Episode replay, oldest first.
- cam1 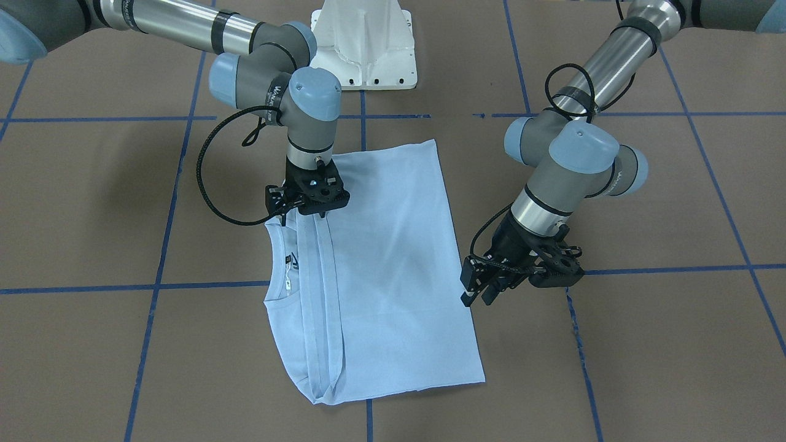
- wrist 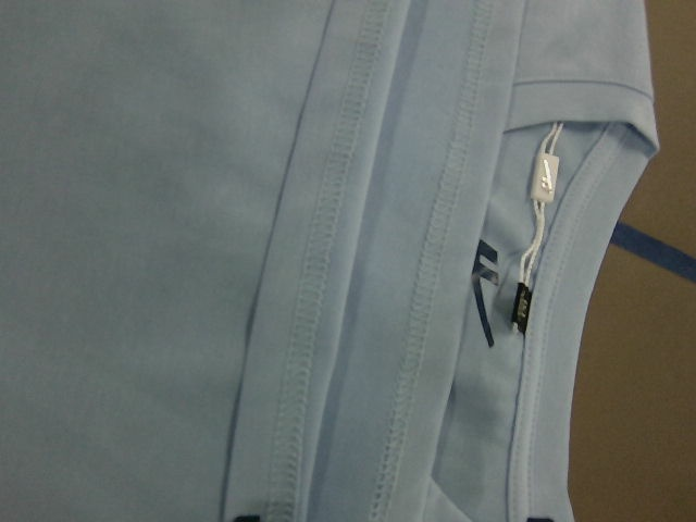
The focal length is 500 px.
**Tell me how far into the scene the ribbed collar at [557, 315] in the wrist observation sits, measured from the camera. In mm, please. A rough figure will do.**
185

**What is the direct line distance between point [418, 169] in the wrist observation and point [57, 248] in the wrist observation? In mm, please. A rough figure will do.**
116

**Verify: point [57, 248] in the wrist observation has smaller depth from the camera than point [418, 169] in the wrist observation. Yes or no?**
yes

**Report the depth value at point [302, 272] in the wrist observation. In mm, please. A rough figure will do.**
161

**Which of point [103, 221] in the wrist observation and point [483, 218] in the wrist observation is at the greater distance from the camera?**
point [483, 218] in the wrist observation

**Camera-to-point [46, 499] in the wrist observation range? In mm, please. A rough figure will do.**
135

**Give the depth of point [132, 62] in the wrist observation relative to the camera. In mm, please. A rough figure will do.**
155

